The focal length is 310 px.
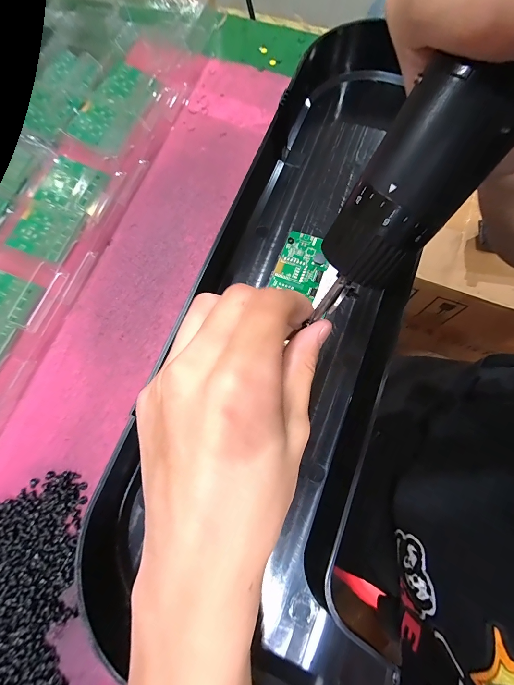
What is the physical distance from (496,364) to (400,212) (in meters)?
0.368

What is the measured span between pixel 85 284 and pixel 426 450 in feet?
1.161

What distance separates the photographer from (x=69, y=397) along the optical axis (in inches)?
9.02

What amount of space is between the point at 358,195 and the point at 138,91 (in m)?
0.307

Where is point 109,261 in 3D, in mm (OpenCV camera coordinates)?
(-124, -68, 260)

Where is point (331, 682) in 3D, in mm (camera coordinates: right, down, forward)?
(42, 195, 176)

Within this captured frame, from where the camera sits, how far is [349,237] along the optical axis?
114 mm

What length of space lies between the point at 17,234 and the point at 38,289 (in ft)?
0.175

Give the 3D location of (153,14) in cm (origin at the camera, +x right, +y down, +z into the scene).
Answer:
(-10.2, -32.3, 30.3)

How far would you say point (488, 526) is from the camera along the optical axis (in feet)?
0.755

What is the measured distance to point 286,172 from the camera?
274 millimetres

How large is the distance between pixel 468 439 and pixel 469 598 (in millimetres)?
127

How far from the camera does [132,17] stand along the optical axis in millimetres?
307

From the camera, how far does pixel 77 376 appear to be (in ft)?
0.767

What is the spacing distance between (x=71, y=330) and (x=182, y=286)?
0.094 m

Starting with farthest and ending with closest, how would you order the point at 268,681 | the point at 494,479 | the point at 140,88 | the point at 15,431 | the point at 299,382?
the point at 140,88 > the point at 494,479 > the point at 15,431 > the point at 268,681 > the point at 299,382

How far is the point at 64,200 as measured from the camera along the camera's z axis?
26.7 cm

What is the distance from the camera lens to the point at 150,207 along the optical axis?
274 mm

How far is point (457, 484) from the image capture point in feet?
0.869

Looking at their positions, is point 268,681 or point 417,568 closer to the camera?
point 268,681

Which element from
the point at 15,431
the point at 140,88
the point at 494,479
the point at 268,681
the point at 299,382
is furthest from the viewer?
the point at 140,88

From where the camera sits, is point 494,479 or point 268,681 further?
point 494,479

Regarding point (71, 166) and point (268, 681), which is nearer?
point (268, 681)
